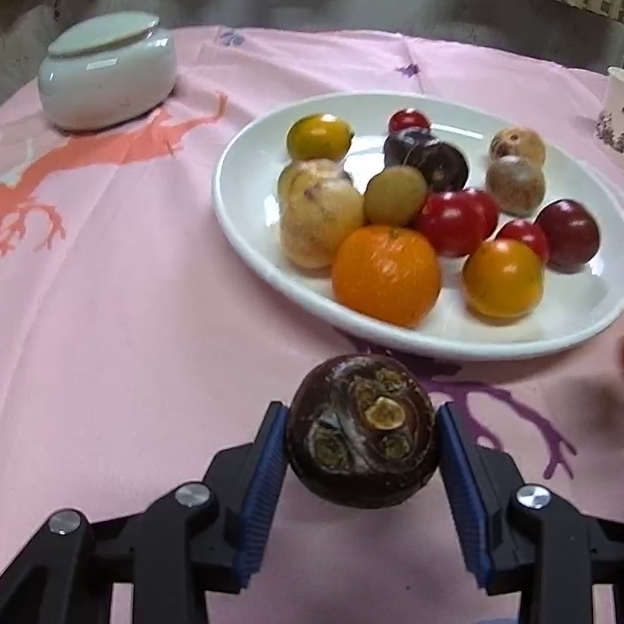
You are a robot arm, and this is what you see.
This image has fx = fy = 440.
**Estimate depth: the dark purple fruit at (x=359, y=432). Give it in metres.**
0.104 metres

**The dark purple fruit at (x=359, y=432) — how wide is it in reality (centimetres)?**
3.8 centimetres

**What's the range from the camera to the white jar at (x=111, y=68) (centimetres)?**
28.7 centimetres

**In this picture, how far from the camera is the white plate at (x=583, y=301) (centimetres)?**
22.2 centimetres

